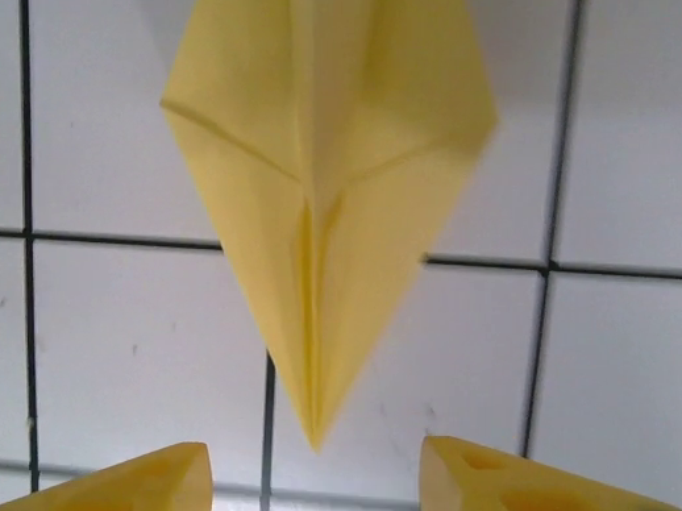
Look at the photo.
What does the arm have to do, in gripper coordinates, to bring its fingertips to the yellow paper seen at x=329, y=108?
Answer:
7 millimeters to the right, 45 millimeters up and 108 millimeters forward
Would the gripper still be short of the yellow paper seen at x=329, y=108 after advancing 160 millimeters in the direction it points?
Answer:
No
